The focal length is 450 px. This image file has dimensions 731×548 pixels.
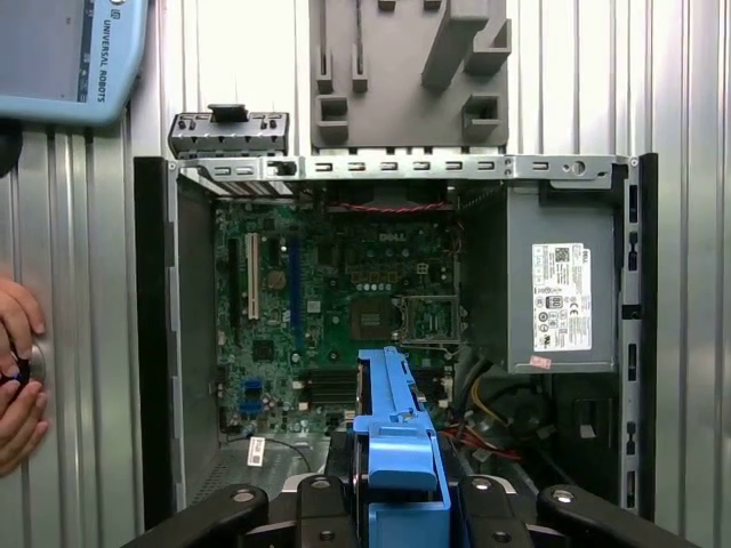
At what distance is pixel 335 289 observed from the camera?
462 mm

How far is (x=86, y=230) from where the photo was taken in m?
0.474

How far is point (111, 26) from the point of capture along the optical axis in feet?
1.424

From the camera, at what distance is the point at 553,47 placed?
0.479 meters

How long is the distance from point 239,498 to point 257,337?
0.369 m

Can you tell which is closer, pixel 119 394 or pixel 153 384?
pixel 153 384

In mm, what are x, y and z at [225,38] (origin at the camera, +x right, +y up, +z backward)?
(-147, 255, -471)

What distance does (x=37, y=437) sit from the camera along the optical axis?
0.471 m

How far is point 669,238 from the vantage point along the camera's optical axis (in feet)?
1.596

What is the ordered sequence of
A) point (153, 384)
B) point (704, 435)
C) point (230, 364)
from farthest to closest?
point (704, 435) → point (230, 364) → point (153, 384)

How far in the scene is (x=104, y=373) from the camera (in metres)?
0.480

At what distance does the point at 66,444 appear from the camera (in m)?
0.482

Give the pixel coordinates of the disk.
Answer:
[394, 418]

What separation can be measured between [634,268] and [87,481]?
0.565 m

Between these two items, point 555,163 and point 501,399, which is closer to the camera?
point 555,163

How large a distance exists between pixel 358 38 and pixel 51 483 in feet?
1.878

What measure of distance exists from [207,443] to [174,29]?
0.427 meters

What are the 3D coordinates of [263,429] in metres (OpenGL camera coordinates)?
(-0.106, -0.155, -0.464)
